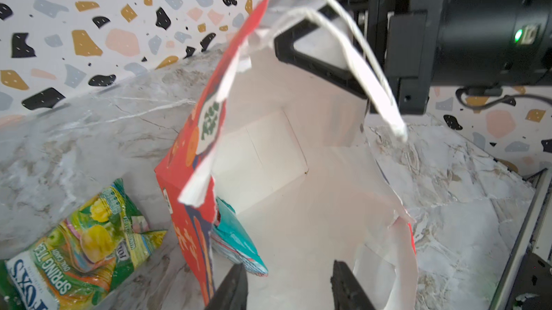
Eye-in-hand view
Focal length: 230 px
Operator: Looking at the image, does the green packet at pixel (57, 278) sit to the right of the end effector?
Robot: nope
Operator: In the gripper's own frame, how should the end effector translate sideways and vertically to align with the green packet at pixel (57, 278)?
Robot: Move the gripper 26.1 centimetres to the left and 15.7 centimetres down.
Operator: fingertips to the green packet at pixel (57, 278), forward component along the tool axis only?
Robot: It's 11.4 centimetres.
